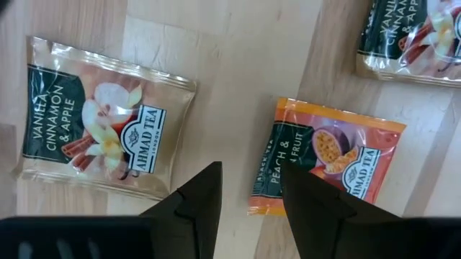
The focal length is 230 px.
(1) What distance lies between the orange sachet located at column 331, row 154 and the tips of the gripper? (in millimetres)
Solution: The fingertips are 51 millimetres from the orange sachet located at column 331, row 154.
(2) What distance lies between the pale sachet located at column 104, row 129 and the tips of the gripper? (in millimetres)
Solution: The fingertips are 75 millimetres from the pale sachet located at column 104, row 129.
